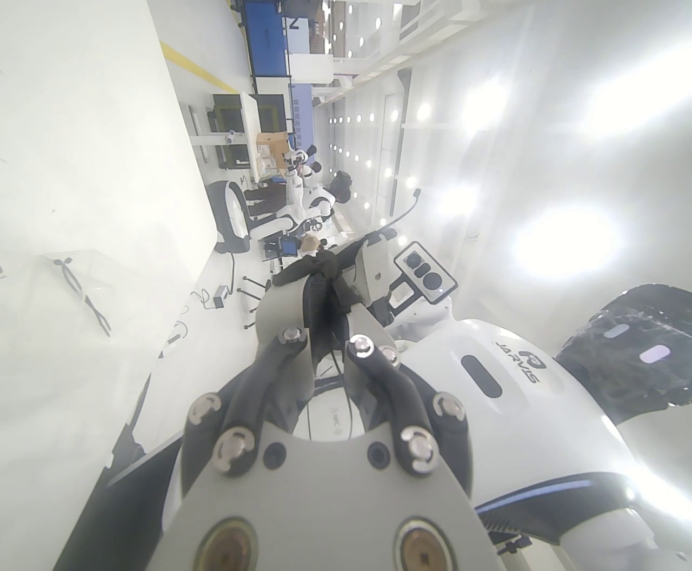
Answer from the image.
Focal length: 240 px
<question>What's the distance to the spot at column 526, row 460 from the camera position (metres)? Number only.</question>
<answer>0.28</answer>
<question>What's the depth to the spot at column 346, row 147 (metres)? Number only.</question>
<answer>6.76</answer>
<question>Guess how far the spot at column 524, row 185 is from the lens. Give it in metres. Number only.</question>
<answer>3.54</answer>
